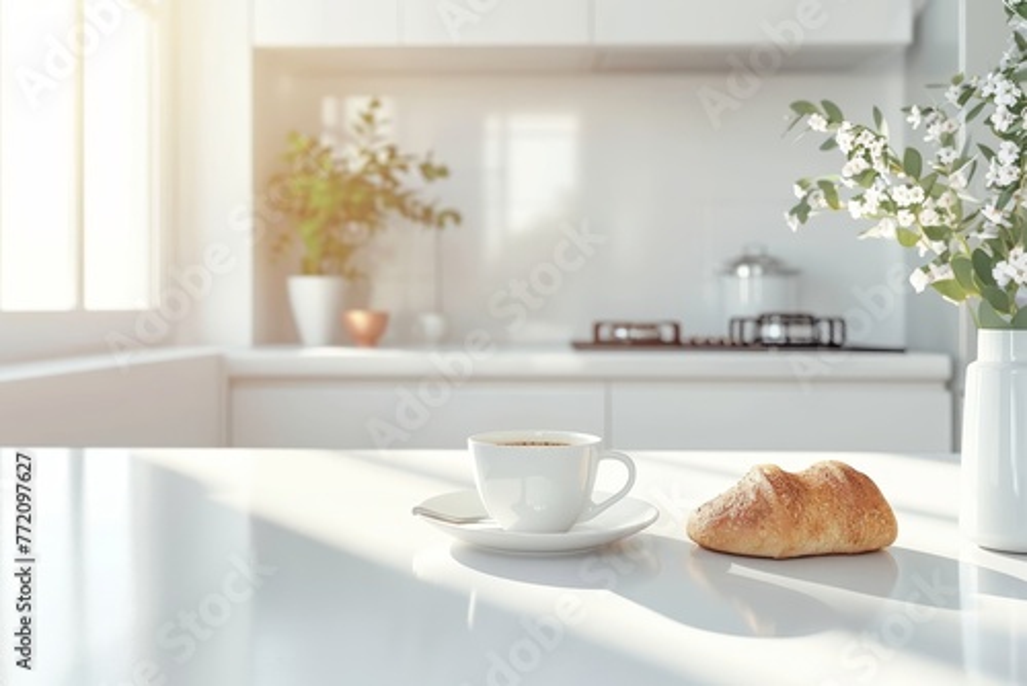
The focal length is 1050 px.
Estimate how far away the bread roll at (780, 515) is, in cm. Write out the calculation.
Endpoints: (686, 526), (894, 514)
True size: about 13.5 cm
Apparent size = sqrt((894 - 686)^2 + (526 - 514)^2) = 208 px
Distance = focal length * true size / apparent size = 1050 * 13.5 / 208 = 68.1 cm
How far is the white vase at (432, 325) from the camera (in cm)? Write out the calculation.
Endpoints: (433, 311), (433, 343)
True size: about 8.9 cm
Apparent size = 343 - 311 = 32 px
Distance = focal length * true size / apparent size = 1050 * 8.9 / 32 = 292.0 cm
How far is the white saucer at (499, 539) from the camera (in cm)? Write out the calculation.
Endpoints: (412, 513), (654, 522)
True size: about 15.8 cm
Apparent size = sqrt((654 - 412)^2 + (522 - 513)^2) = 242 px
Distance = focal length * true size / apparent size = 1050 * 15.8 / 242 = 68.6 cm
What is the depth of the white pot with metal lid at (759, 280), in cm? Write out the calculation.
Endpoints: (719, 285), (799, 285)
True size: about 21.2 cm
Apparent size = 799 - 719 = 80 px
Distance = focal length * true size / apparent size = 1050 * 21.2 / 80 = 278.2 cm
